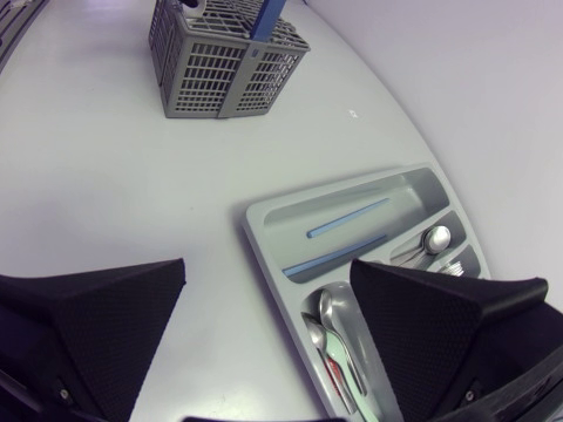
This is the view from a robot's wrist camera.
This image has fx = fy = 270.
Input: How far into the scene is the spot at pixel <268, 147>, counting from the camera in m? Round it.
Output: 0.33
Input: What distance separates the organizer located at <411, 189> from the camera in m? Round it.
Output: 0.44
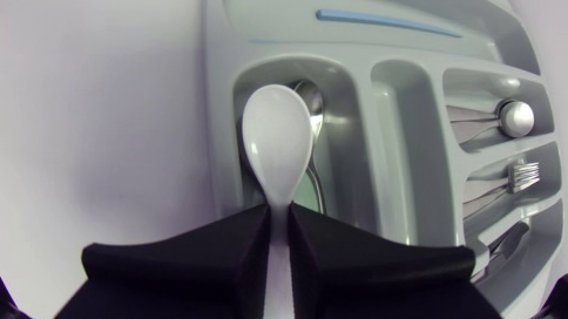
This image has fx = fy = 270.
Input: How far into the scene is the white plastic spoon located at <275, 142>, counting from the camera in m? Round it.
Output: 0.10
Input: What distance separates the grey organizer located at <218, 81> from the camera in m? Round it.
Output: 0.11
